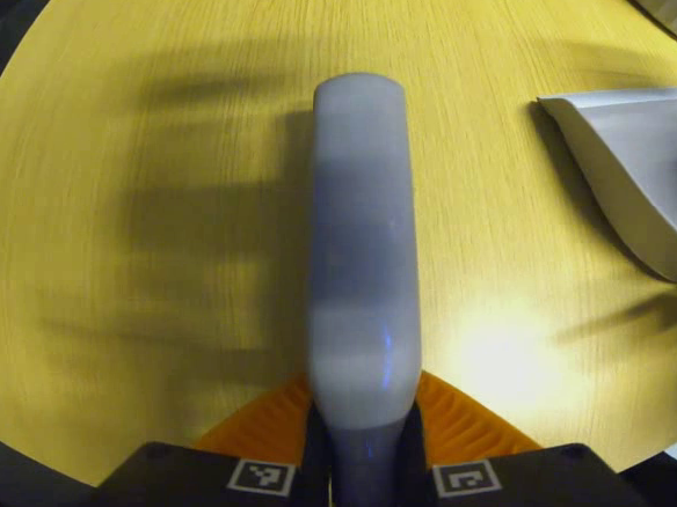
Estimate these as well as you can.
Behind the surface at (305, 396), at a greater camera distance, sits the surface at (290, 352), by 4 cm.
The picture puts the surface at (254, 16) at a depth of 18 cm.
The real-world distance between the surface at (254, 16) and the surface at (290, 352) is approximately 21 cm.
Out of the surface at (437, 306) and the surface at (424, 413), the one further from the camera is the surface at (437, 306).
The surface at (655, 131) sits 16 cm from the camera.
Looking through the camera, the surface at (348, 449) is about 10 cm away.
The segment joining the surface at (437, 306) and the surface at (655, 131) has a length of 19 cm.
